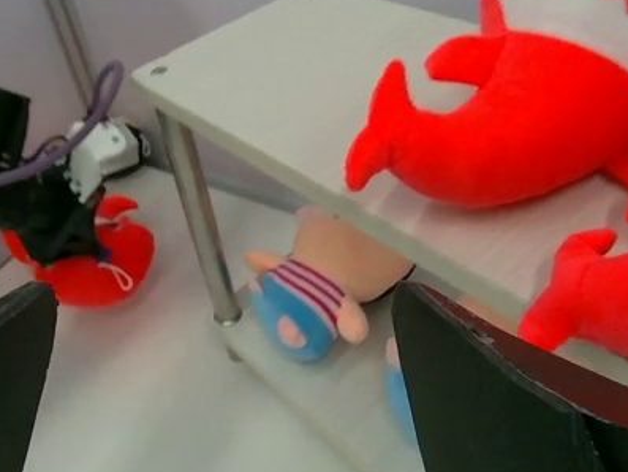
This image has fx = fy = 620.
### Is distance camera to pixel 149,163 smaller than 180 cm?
Yes

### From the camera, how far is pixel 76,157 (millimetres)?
Roughly 554 mm

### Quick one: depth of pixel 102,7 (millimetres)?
Roughly 825 mm

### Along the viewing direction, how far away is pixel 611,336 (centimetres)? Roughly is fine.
Roughly 23 cm

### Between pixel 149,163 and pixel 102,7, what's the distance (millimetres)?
Roughly 253 mm

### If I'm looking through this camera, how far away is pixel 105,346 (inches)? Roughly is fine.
Roughly 28 in

